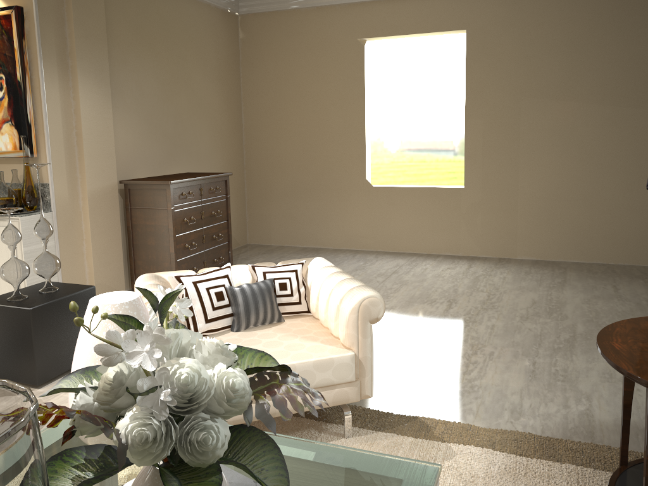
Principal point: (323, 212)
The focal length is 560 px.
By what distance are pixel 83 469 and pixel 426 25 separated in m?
4.54

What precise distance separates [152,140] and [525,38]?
3.09 metres

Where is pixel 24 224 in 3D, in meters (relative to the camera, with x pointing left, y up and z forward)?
(1.73, -0.07, 3.25)

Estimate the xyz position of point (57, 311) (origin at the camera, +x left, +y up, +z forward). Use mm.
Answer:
(1225, -453, 2573)

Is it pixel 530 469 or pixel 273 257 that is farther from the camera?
pixel 273 257

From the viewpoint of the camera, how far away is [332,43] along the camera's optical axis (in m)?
5.15

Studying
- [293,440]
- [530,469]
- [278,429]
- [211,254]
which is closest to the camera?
[530,469]

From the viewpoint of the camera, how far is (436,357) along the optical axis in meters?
2.76

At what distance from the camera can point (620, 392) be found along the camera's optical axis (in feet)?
7.71

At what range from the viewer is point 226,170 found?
5319 millimetres

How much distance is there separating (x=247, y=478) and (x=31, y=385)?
1764mm

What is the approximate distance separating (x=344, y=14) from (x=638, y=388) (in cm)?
387

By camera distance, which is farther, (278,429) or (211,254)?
(211,254)

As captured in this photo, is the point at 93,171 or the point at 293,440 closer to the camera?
the point at 93,171

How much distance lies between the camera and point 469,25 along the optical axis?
471cm

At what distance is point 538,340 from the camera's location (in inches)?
116

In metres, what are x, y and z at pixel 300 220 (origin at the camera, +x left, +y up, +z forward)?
(0.23, -0.07, 5.51)

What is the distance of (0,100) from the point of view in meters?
3.40

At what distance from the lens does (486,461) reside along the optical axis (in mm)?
1856

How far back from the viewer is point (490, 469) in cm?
182

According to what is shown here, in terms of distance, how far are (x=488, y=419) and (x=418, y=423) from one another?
0.28m

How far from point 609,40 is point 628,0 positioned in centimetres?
31

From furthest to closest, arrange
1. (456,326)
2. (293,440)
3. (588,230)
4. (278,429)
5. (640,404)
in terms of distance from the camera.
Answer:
(293,440) → (588,230) → (456,326) → (640,404) → (278,429)
